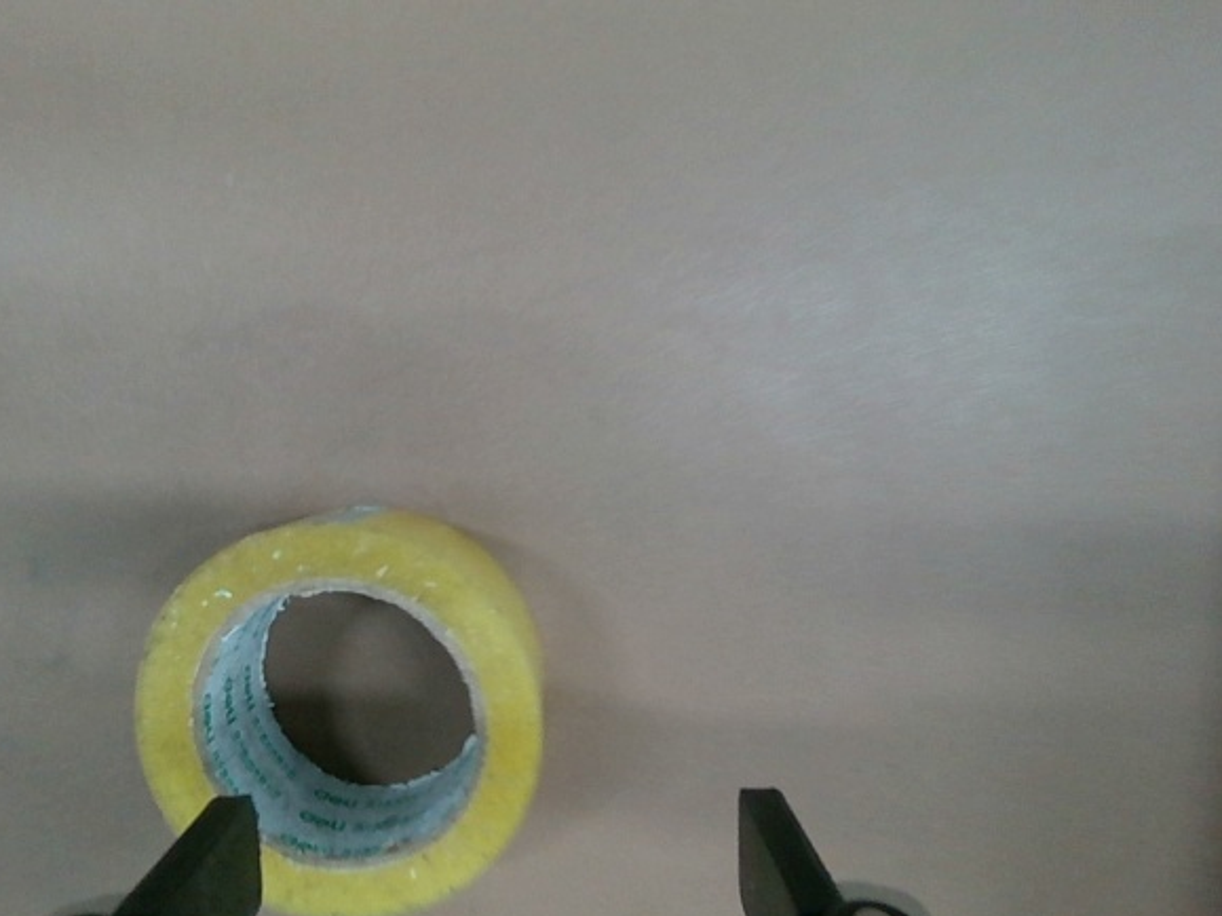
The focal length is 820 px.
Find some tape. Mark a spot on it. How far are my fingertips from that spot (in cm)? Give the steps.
Where the fingertips would meet: pixel (499, 807), depth ~ 16.4 cm
Tape: pixel (353, 853), depth ~ 23.0 cm
Forward = object depth - fingertip depth = 23.0 - 16.4 = 6.6 cm
Right of the fingertips ~ -4.6 cm
Down from the fingertips ~ 3.7 cm
Distance = sqrt(forward**2 + right**2 + down**2) = sqrt(6.6**2 + (-4.6)**2 + 3.7**2) = 8.9 cm
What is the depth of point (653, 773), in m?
0.26
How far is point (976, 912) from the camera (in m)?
0.27
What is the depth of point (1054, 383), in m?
0.25
